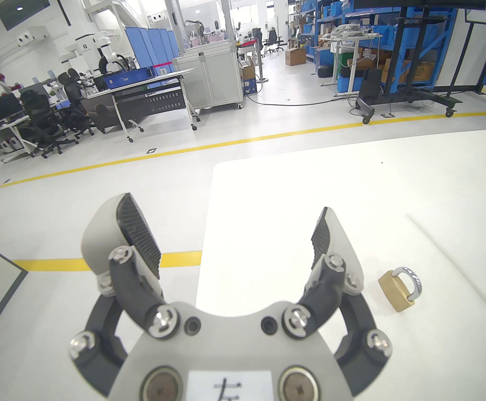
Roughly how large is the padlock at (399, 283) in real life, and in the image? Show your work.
True size ≈ 4.5 cm
Endpoints: (391, 270), (413, 304)
Apparent size = √((413 - 391)² + (304 - 270)²) = 40 px
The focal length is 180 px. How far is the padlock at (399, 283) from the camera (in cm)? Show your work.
Distance = focal length · true size / apparent size = 180 · 4.5 / 40 = 20.2 cm
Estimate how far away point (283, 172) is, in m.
0.457
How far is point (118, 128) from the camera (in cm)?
345.2
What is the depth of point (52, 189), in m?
2.117
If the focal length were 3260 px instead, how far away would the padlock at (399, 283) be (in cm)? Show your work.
Distance = focal length · true size / apparent size = 3260 · 4.5 / 40 = 366.8 cm
